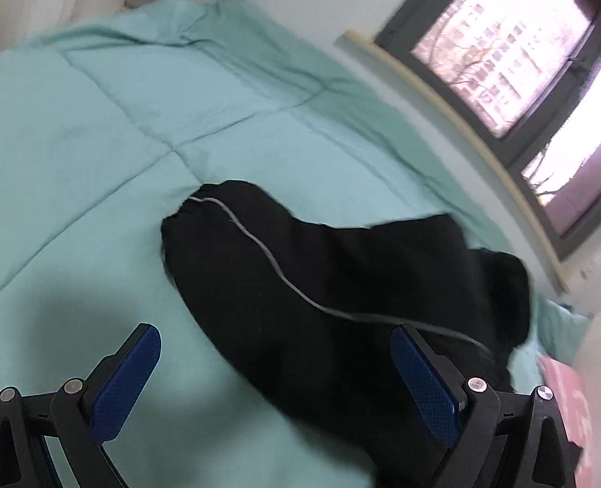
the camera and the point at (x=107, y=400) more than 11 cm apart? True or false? false
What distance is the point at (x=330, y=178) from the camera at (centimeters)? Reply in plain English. The point at (x=330, y=178) has a depth from the camera of 41.8 cm.
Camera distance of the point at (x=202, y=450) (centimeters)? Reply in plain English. The distance from the camera to the point at (x=202, y=450) is 12.8 cm.
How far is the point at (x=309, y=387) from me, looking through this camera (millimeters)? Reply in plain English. The estimated depth of the point at (x=309, y=387) from the camera is 171 mm.
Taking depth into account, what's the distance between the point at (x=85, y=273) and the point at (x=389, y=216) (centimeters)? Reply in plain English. The point at (x=389, y=216) lies at a distance from the point at (x=85, y=273) of about 43.8 cm.
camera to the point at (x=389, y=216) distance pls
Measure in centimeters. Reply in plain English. In this image, the depth of the point at (x=389, y=216) is roughly 46.2 cm.
